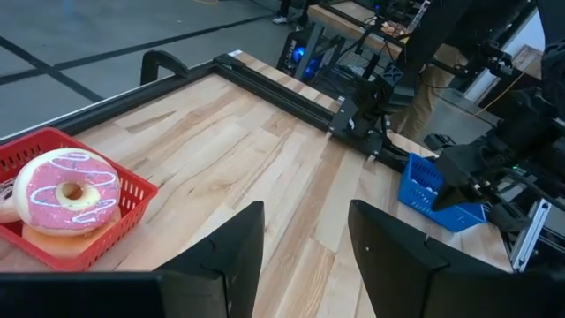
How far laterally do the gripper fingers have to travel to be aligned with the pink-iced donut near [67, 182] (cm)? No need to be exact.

21 centimeters to the left.

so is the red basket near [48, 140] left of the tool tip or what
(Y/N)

Y.

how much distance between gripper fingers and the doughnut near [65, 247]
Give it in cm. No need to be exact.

26 centimeters.

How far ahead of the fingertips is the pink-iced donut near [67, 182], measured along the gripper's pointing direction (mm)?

140 millimeters.

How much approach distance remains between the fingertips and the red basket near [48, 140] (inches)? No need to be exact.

8 inches.

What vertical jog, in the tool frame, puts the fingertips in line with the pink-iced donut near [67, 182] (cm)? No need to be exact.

5 centimeters down.

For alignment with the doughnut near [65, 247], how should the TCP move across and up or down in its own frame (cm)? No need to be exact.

21 centimeters to the left, then 11 centimeters down.

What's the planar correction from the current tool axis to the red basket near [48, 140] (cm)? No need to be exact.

28 centimeters to the left, then 3 centimeters down.

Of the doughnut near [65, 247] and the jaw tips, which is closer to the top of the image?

The jaw tips.

